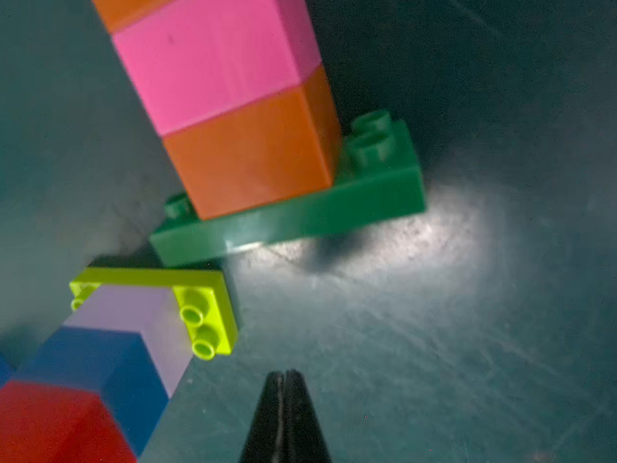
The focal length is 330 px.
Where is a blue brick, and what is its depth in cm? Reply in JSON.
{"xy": [86, 359], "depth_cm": 9.6}
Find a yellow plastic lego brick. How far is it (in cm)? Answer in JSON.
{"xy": [206, 311], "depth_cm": 12.1}
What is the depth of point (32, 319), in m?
0.174
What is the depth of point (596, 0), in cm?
7.0
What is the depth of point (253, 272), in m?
0.124
